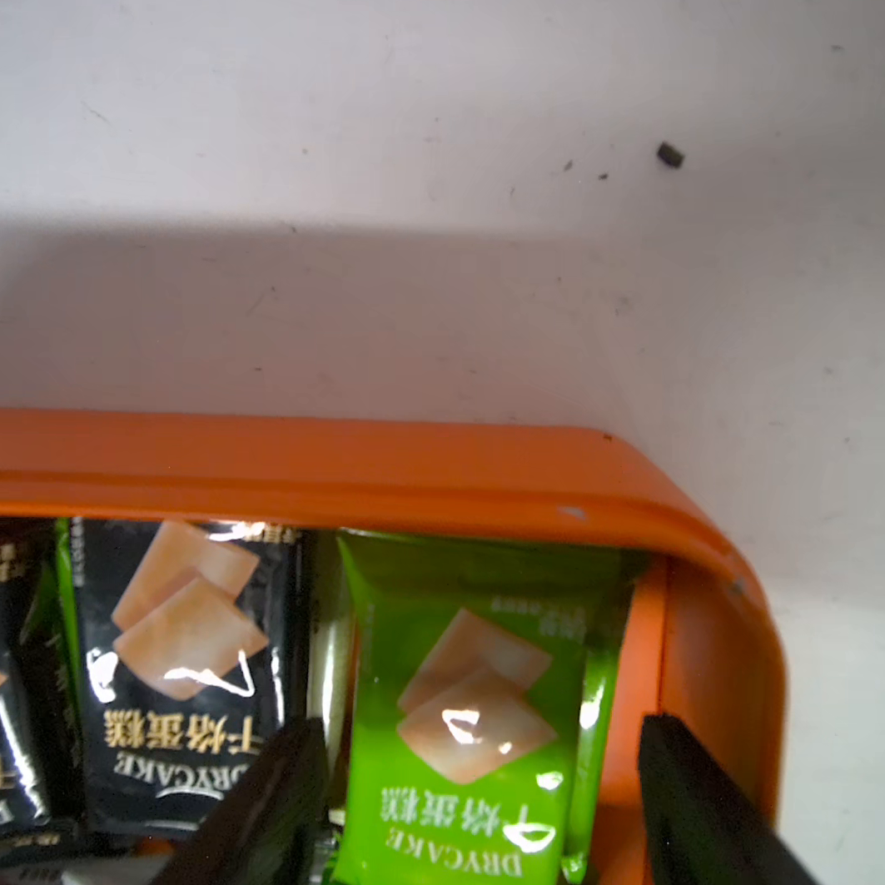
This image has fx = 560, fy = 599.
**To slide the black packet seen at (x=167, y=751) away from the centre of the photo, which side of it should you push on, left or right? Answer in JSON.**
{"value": "right"}

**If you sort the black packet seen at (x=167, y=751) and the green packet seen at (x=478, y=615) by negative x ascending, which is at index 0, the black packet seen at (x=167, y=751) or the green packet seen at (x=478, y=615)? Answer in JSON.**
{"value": "the green packet"}

